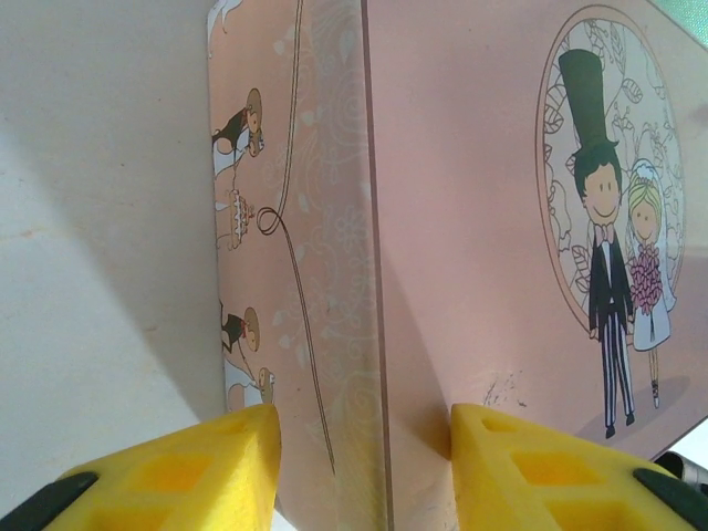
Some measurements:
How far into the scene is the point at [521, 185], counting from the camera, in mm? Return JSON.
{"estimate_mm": 112}

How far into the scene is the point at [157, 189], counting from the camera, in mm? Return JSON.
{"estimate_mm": 133}

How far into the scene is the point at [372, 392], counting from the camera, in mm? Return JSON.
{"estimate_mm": 84}

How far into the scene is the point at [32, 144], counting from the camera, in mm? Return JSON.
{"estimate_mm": 114}

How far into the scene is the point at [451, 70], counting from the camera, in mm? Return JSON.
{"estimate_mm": 97}

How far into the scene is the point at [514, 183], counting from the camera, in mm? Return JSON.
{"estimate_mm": 110}

